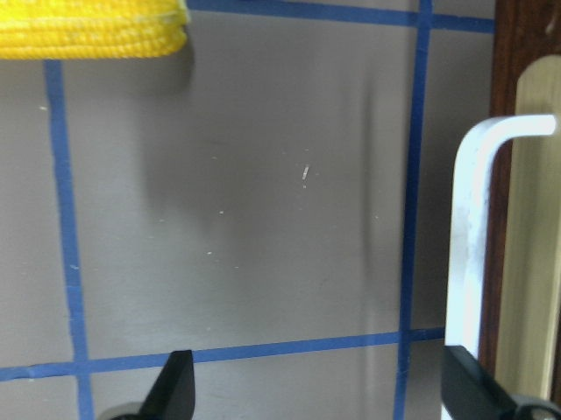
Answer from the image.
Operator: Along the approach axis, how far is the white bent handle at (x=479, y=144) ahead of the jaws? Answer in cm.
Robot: 3.1
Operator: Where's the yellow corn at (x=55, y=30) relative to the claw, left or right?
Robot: left
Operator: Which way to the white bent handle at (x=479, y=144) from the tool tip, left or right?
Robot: right
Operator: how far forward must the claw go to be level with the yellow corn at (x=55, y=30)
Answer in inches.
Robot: 3.4
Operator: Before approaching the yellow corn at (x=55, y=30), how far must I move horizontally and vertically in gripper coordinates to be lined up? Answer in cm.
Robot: left by 14.2, up by 15.2
